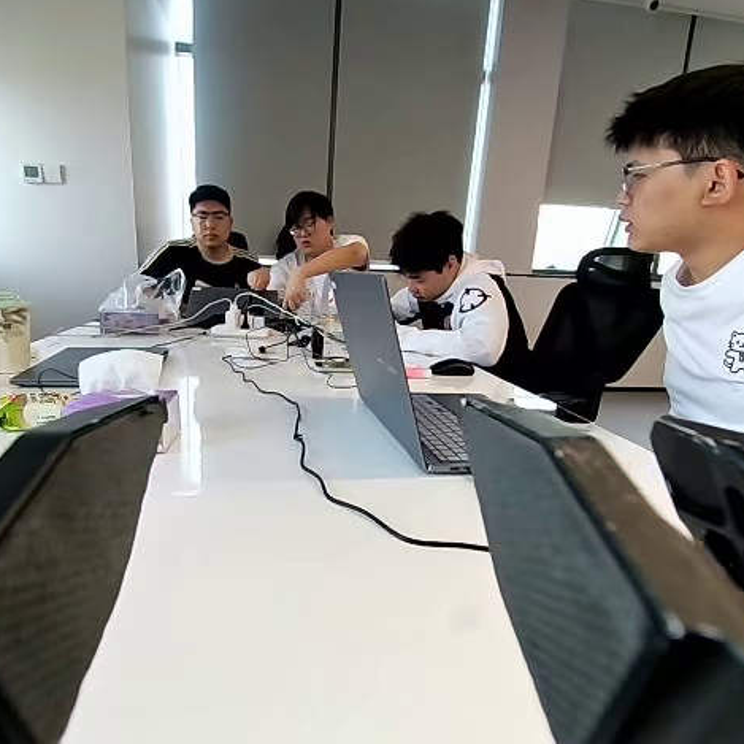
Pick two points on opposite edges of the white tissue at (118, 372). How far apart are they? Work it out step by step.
True span ≈ 10.4 cm
Edge pixels: (78, 372), (161, 372)
Span in pixels = 161 - 78 = 83 px
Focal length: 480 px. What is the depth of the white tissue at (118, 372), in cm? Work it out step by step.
Distance from the camera = focal length × true span / span in pixels = 480 × 10.4 / 83 = 60.1 cm
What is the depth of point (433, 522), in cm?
46.5
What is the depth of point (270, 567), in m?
0.389
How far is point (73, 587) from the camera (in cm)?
6.7
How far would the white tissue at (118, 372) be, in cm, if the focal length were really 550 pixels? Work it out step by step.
Distance from the camera = focal length × true span / span in pixels = 550 × 10.4 / 83 = 68.9 cm
